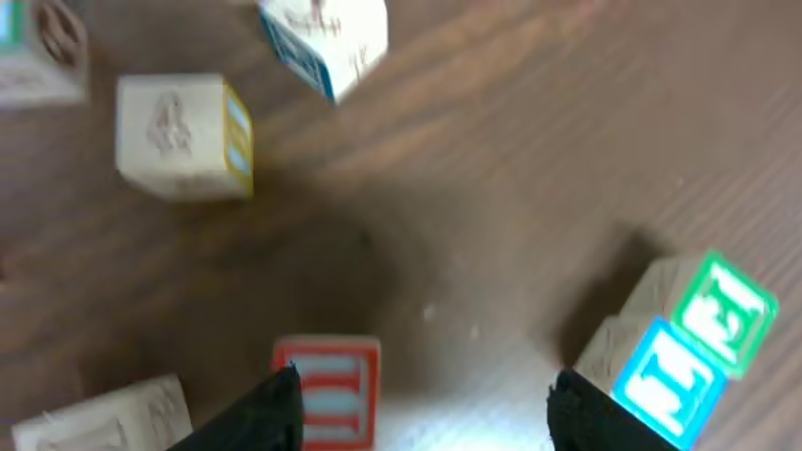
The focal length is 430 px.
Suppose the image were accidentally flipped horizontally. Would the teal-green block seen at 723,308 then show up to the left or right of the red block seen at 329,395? left
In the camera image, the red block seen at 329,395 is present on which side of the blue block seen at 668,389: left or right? left
